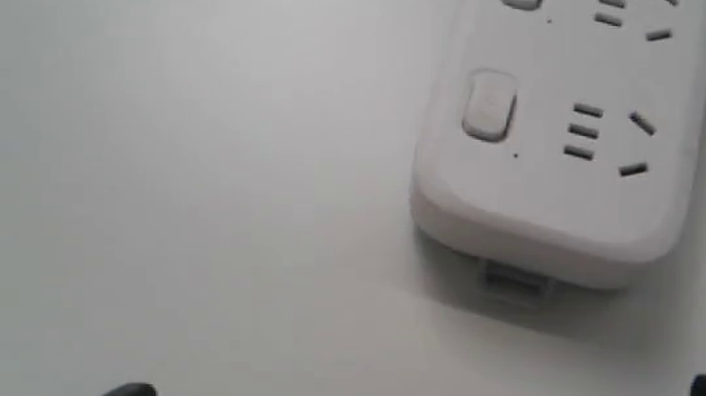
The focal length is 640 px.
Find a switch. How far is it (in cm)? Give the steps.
Location: (492, 98)
Endpoints: (468, 101), (513, 111)
Span in the image = sqrt((513 - 468)^2 + (111 - 101)^2) = 46 px
Physical span: about 1.1 cm
Depth = focal length * physical span / span in the image = 640 * 1.1 / 46 = 15.3 cm
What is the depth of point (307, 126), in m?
0.20
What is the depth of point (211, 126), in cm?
19.5
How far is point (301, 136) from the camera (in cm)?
19.5
